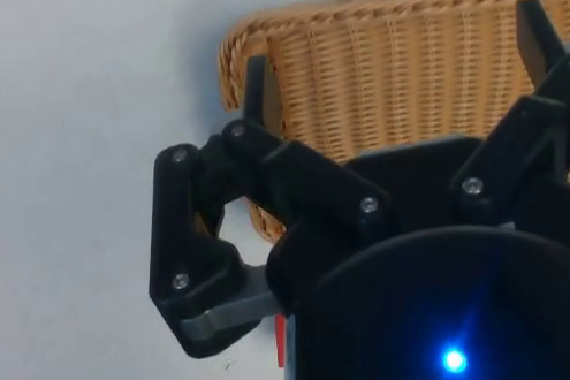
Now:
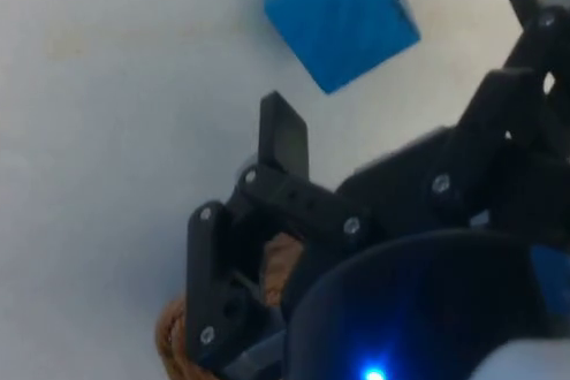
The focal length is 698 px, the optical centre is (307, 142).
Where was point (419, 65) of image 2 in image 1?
out of view
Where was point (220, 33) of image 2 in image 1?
out of view
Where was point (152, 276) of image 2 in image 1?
[201, 40]
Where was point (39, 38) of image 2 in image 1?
out of view
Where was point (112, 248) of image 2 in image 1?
[170, 8]
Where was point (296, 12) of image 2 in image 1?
out of view
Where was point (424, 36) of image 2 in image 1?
out of view
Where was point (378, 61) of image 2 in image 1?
out of view
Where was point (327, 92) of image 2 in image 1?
out of view
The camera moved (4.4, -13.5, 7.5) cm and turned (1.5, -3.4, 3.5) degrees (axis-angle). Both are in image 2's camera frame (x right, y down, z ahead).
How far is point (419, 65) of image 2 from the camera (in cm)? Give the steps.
Match in image 1: out of view, so can't triangulate
Depth by eye ≈ 35.2 cm
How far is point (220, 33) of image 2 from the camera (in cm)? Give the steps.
Match in image 1: out of view, so can't triangulate
Depth by eye ≈ 34.0 cm
